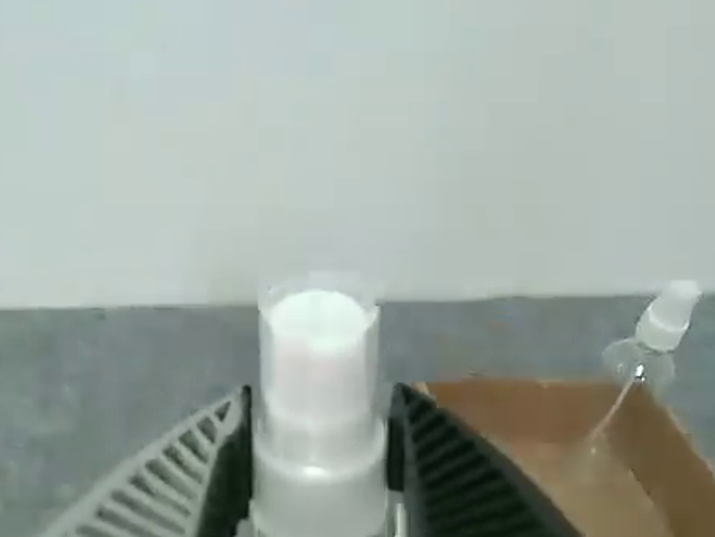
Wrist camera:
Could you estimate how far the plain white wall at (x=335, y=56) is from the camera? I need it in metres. It's 0.469 m away.
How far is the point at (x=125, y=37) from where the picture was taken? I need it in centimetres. I'd estimate 43.1 cm.
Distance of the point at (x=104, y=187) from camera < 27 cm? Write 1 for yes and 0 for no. 0
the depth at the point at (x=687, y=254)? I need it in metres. It's roughly 0.650 m from the lens.
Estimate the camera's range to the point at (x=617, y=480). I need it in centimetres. Roughly 44.3 cm from the viewpoint.
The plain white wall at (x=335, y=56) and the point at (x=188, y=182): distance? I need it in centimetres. I get 13.1 cm.
